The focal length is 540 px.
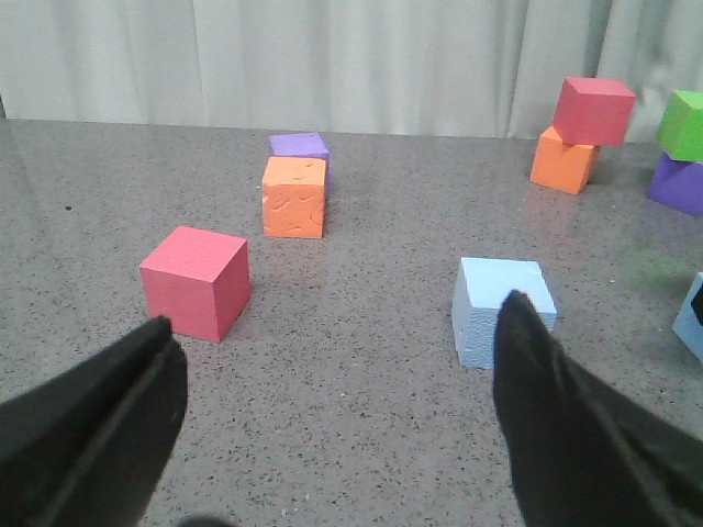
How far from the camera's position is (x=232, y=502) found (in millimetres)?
315

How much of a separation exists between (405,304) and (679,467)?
1.327ft

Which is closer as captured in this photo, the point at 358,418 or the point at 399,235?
the point at 358,418

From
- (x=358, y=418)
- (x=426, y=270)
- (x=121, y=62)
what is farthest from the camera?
(x=121, y=62)

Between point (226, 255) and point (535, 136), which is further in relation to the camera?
point (535, 136)

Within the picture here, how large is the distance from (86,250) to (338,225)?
0.814 feet

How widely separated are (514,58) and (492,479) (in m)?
0.584

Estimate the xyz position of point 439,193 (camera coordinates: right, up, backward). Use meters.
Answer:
(0.105, 0.054, -0.644)

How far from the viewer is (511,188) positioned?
2.167ft

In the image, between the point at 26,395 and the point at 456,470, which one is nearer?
the point at 26,395

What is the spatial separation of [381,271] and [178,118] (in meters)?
0.449

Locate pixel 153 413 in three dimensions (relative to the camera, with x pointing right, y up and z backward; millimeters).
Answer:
(-34, -29, -92)

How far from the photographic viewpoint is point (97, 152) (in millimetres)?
708

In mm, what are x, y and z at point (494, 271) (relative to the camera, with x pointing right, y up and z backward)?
(109, -25, -413)

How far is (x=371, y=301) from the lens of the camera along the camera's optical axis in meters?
0.472

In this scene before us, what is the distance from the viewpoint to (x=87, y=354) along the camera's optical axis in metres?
0.408

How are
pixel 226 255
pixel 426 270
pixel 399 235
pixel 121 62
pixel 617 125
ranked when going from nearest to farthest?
pixel 226 255, pixel 426 270, pixel 399 235, pixel 617 125, pixel 121 62

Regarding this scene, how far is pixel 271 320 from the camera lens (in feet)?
1.465

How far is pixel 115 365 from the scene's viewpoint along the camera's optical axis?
83 mm

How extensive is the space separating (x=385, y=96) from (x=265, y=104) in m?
0.172

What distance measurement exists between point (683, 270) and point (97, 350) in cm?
53.1

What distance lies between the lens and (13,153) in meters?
0.696

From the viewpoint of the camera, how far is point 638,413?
7.7 centimetres
